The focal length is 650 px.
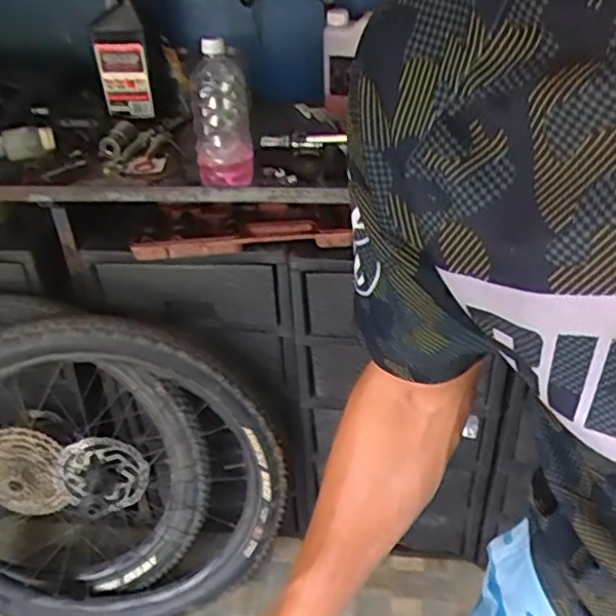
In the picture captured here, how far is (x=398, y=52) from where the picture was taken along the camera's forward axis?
0.884 feet

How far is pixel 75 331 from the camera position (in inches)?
41.01

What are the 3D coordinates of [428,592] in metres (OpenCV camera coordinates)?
(0.245, 0.579, 1.329)

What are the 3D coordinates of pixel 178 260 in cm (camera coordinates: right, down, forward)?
(-21.0, -7.7, 105.8)

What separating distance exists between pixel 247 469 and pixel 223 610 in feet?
1.201

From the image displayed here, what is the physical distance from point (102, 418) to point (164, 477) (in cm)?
28.5

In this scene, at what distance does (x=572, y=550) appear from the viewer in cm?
45.0

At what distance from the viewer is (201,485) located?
1.222 meters

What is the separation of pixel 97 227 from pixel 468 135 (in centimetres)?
93.9

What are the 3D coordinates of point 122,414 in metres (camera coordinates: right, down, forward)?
(-0.342, 0.196, 1.205)

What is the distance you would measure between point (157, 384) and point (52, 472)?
0.944 ft

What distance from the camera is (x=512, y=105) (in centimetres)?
24.0

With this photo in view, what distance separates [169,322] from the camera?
3.743 ft

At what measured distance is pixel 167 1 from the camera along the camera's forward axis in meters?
1.197

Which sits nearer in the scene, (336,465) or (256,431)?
(336,465)

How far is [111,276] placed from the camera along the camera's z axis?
112.7 centimetres

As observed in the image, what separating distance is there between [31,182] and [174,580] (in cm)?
84.3

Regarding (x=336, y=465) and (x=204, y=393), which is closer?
(x=336, y=465)

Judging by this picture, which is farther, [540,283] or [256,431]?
[256,431]

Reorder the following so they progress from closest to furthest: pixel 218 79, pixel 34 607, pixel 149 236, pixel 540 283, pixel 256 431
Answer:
1. pixel 540 283
2. pixel 218 79
3. pixel 149 236
4. pixel 256 431
5. pixel 34 607

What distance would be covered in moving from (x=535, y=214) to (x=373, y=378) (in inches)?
10.22

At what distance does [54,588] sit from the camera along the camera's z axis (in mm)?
1308

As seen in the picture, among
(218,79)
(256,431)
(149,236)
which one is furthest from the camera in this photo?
(256,431)
